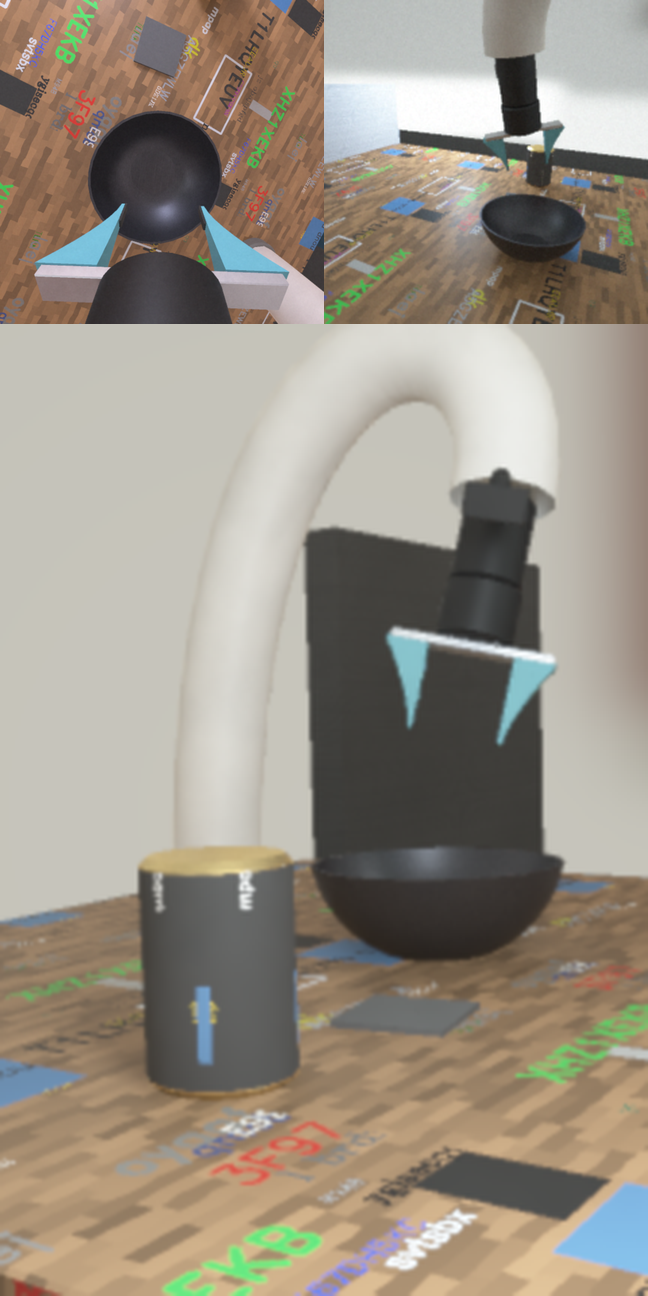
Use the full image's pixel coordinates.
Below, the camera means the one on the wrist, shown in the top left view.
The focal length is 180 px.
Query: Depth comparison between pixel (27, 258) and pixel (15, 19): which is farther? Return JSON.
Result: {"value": "pixel (27, 258)"}
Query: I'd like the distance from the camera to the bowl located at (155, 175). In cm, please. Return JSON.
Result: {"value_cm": 29.9}
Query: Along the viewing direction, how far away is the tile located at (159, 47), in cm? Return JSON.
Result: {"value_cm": 27.4}
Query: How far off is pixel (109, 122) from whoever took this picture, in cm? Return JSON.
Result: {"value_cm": 27.8}
